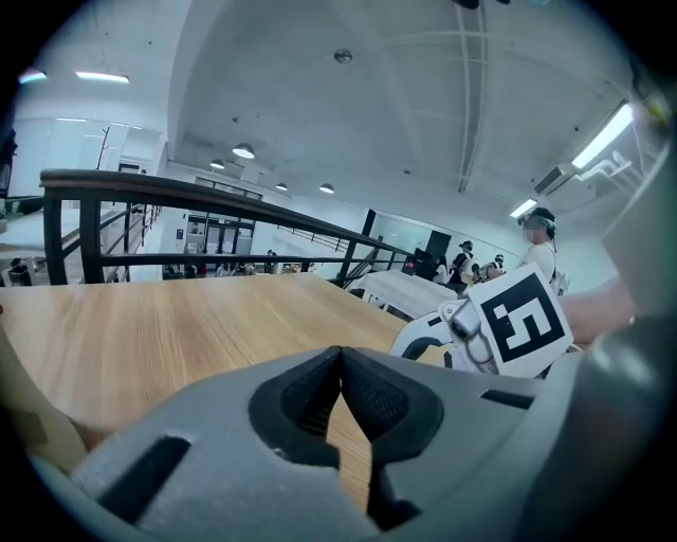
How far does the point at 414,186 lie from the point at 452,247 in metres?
2.362

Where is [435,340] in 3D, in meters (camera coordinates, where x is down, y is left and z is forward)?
(0.076, -0.102, 0.143)

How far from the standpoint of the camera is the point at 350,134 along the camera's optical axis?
10.267 ft

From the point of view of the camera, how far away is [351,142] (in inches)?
134.39

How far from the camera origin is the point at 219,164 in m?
4.159

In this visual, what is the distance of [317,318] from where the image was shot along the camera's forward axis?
421 mm

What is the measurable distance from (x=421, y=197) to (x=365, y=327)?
539.3 centimetres

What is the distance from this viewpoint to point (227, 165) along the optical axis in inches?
179.51

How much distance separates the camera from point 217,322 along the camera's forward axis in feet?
0.897

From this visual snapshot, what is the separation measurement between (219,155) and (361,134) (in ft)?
15.878

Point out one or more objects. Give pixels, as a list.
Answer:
- railing (160, 190)

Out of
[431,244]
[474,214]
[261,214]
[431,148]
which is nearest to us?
[261,214]

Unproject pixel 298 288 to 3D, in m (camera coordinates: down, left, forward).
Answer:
(0.075, 0.141, 0.568)

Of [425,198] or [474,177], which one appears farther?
[425,198]

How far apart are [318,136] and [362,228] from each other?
132.14 inches

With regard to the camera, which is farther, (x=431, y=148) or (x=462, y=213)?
(x=462, y=213)

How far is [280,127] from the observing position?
3122 millimetres

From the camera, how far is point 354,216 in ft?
19.331
